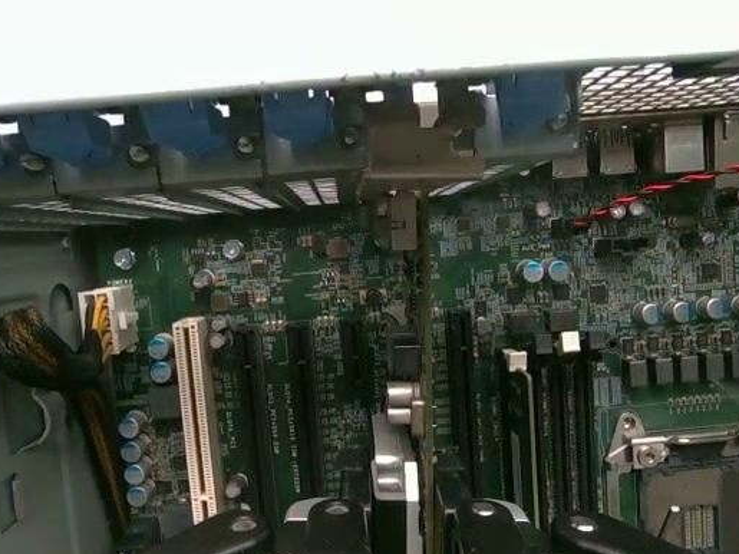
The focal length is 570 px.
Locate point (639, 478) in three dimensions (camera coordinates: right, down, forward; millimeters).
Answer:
(110, 82, 228)

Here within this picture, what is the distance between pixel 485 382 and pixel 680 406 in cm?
8.2

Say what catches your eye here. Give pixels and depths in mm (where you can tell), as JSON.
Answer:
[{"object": "CPU socket", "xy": [692, 481], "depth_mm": 229}, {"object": "gpu", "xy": [405, 405]}]

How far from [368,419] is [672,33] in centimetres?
18.3

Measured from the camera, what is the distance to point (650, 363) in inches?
8.82

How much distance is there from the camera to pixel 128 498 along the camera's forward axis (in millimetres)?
216

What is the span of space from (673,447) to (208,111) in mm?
222

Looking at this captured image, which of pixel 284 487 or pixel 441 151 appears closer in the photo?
pixel 441 151

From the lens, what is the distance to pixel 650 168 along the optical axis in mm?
207

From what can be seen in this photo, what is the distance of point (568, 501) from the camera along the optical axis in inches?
8.93

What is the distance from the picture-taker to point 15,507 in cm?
16.4

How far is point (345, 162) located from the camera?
112 mm

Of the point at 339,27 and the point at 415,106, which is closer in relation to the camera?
the point at 339,27

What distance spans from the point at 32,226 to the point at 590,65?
0.17 meters

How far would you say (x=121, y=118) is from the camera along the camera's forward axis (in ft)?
0.35

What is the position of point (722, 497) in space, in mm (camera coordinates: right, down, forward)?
(145, 91, 230)

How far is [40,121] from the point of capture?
0.09 m

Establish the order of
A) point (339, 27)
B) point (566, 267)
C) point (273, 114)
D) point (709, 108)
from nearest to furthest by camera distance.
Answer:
1. point (339, 27)
2. point (273, 114)
3. point (709, 108)
4. point (566, 267)
